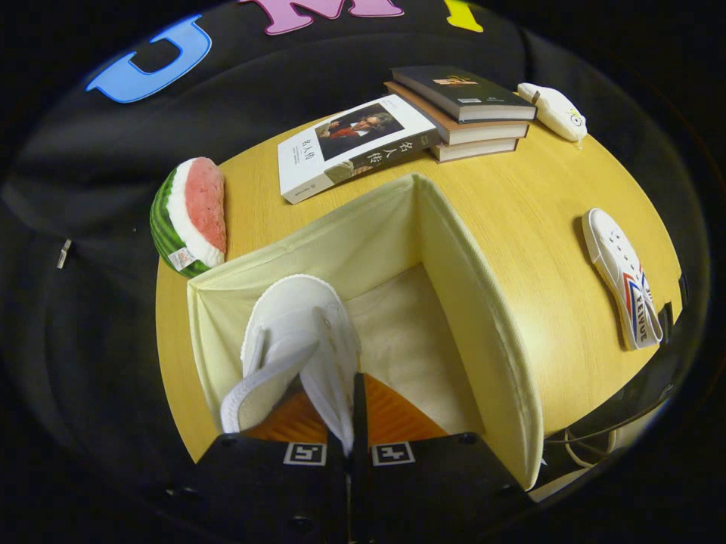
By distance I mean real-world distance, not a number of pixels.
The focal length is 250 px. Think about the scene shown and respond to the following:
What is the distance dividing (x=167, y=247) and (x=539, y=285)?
52.4 cm

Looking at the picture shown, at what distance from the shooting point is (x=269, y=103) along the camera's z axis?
43.1 cm

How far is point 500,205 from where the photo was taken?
0.308 m

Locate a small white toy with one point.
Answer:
[555,112]

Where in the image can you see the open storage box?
(464, 302)

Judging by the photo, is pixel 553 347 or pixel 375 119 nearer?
pixel 553 347

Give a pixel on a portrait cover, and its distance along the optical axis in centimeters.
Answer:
(355, 143), 32.5 centimeters

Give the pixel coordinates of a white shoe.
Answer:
(298, 340)

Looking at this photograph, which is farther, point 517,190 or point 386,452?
point 517,190

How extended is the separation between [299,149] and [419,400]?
0.465m

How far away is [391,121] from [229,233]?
34.7 cm

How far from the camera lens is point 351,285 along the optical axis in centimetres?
26.7

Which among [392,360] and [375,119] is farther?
[375,119]

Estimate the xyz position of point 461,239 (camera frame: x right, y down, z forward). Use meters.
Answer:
(0.057, -0.021, 0.134)

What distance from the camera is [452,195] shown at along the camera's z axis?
33.1 centimetres

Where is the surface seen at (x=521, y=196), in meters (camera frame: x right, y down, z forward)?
(0.241, -0.133, 0.305)

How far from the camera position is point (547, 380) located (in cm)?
21.6

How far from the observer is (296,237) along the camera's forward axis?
15.8 cm

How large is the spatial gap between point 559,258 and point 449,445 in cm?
32.7

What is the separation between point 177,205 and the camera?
283 mm

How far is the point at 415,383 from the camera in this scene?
0.848 ft

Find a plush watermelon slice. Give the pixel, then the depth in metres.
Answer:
(188,215), 0.287 metres
